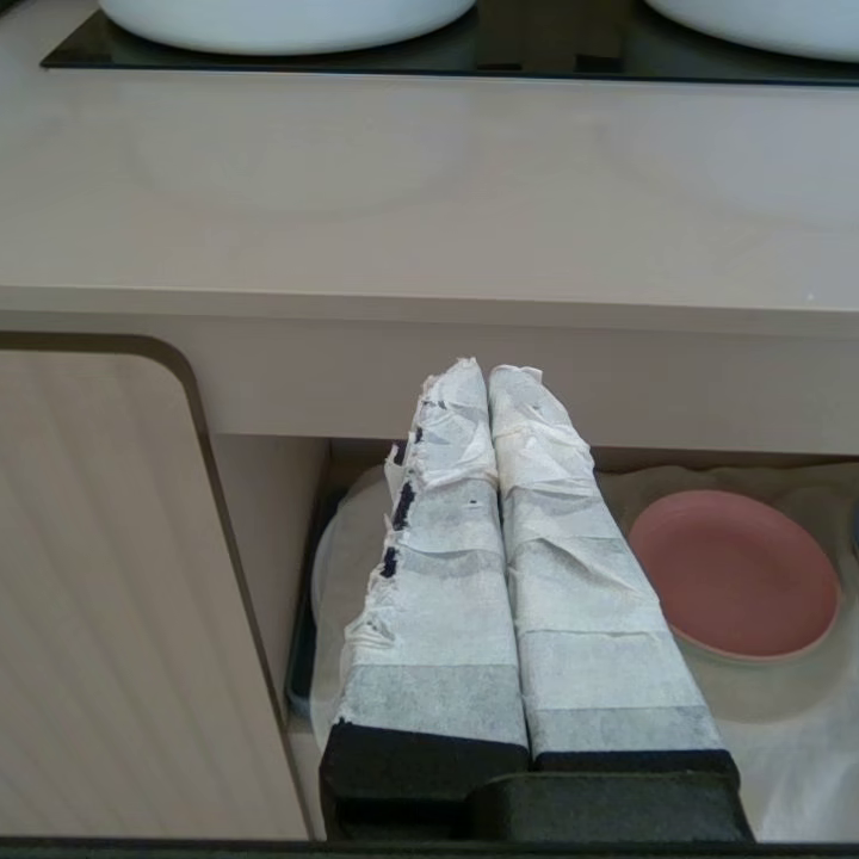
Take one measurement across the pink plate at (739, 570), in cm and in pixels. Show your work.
Physical span ≈ 18.6 cm
Edge pixels: (699, 490), (781, 655)
Apparent span = √((781 − 699)² + (655 − 490)²) = 184 px
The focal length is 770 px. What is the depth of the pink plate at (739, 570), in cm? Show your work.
Depth = focal length × physical span / apparent span = 770 × 18.6 / 184 = 77.8 cm
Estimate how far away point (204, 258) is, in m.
0.377
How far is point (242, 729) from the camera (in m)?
0.675
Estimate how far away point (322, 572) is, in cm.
76.7
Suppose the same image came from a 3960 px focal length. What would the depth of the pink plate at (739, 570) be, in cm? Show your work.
Depth = focal length × physical span / apparent span = 3960 × 18.6 / 184 = 400.3 cm
